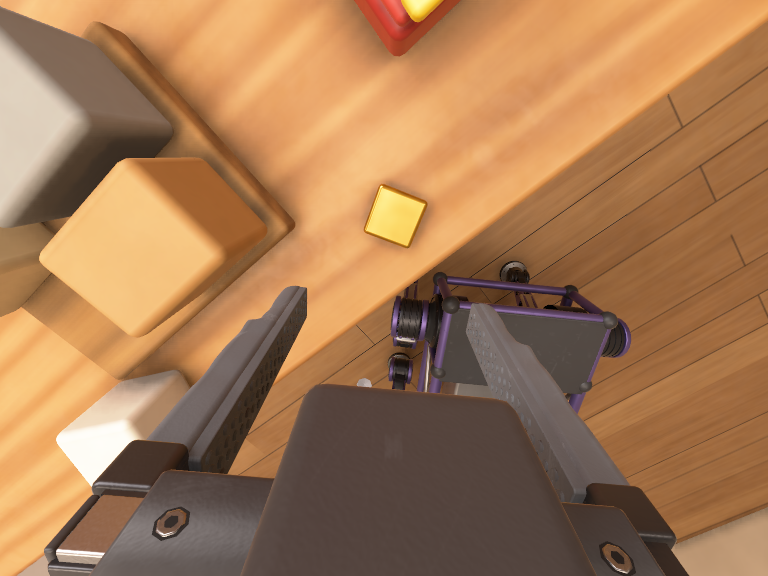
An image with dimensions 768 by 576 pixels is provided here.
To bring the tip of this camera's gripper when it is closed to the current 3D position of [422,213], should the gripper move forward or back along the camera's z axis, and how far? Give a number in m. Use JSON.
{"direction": "forward", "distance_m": 0.138}

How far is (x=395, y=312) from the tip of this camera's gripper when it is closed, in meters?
0.533

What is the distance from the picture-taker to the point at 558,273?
117.7 centimetres

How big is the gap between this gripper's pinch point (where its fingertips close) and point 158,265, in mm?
152

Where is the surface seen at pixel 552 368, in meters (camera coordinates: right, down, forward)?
(0.337, 0.161, 0.669)

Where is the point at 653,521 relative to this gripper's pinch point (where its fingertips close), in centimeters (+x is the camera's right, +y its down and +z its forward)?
(5.1, 3.5, -10.2)

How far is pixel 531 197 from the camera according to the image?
1.083 metres

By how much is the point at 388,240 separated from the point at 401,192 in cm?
4.5

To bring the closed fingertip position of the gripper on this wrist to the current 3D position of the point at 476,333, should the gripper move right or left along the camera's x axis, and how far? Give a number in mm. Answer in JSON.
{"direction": "right", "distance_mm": 40}

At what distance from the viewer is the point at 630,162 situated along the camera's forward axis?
1.040 meters

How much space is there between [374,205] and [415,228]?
0.043 metres

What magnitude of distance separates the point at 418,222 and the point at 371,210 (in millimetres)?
45

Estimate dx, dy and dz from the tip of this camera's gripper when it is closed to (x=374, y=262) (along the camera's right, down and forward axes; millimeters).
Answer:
(-12, -37, 168)

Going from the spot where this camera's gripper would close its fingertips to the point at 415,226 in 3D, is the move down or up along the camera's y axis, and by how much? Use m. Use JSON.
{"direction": "up", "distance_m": 0.068}

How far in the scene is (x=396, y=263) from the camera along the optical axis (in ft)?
1.104

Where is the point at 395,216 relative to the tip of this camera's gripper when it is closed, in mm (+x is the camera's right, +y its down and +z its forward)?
(8, -77, 139)

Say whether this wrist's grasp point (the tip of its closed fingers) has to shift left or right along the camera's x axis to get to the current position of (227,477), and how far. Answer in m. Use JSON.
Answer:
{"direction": "left", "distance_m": 0.029}

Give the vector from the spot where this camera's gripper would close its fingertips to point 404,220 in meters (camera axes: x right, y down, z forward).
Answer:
(0.017, -0.073, 0.140)

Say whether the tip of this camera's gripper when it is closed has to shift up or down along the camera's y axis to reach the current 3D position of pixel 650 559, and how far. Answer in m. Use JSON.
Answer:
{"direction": "down", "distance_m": 0.031}

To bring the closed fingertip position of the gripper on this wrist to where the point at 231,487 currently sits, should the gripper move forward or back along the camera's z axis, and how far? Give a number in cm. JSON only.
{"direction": "back", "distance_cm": 11.3}
